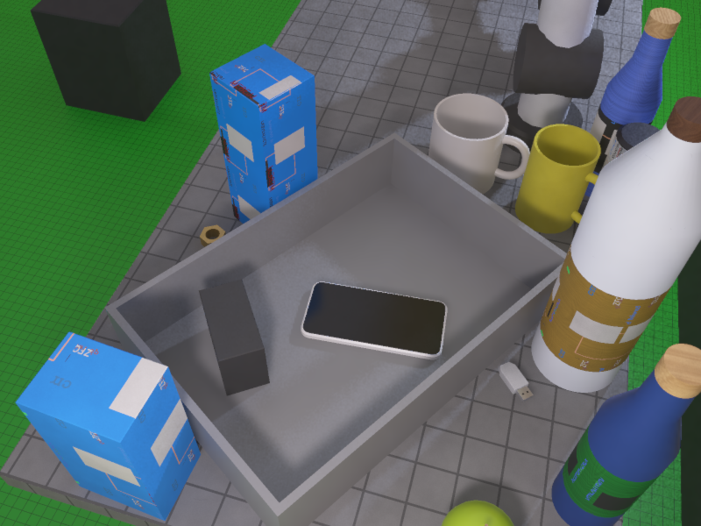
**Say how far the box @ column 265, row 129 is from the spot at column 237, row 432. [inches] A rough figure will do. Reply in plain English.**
Just about 11 in.

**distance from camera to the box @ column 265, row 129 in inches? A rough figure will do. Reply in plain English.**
26 in or so.

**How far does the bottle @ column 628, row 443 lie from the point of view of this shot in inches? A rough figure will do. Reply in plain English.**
It's roughly 19 in from the lens.

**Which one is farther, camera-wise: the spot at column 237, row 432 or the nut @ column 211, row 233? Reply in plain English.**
the nut @ column 211, row 233

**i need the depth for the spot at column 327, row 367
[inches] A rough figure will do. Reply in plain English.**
The depth is 27 in.

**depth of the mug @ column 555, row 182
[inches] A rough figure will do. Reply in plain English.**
It's about 29 in away.

